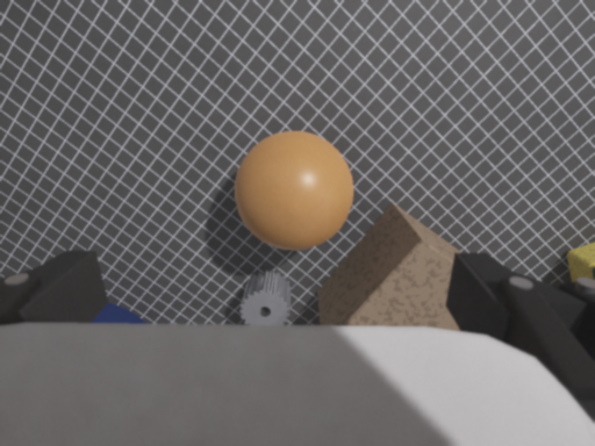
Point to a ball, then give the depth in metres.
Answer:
(293, 191), 0.144 metres

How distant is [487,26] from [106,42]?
18.6 centimetres

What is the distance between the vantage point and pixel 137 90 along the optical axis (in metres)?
0.183

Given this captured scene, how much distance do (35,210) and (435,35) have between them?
23.8 cm

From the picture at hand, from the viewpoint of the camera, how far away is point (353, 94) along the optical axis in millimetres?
183

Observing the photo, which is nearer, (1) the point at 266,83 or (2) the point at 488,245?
(1) the point at 266,83

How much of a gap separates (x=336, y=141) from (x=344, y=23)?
5.6 centimetres

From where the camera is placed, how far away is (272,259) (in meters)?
0.217

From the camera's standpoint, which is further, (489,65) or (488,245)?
(488,245)

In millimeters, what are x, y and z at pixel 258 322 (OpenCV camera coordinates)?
(-22, 57, 206)

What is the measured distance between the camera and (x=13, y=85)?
18.3cm

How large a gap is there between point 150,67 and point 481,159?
181mm

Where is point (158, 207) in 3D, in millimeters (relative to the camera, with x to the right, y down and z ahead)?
(-80, -9, 206)

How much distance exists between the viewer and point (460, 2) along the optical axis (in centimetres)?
16.8

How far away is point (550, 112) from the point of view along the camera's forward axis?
0.186m

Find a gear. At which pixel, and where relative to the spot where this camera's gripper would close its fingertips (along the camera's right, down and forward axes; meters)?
(269, 295), offset (-0.009, 0.024, 0.093)

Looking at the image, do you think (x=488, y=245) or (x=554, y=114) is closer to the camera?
(x=554, y=114)

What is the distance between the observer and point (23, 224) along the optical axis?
210 mm

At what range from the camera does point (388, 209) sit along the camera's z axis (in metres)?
0.201
